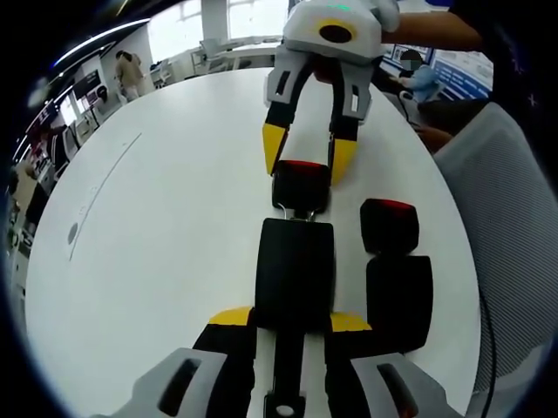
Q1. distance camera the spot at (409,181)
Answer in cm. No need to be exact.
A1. 20 centimetres

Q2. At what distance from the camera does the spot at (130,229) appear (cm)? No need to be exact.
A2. 16 centimetres

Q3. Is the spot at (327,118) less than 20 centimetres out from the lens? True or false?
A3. False

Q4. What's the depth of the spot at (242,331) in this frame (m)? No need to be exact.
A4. 0.08 metres

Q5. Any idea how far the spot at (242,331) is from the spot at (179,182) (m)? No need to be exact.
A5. 0.19 metres

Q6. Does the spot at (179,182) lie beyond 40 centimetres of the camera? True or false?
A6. False

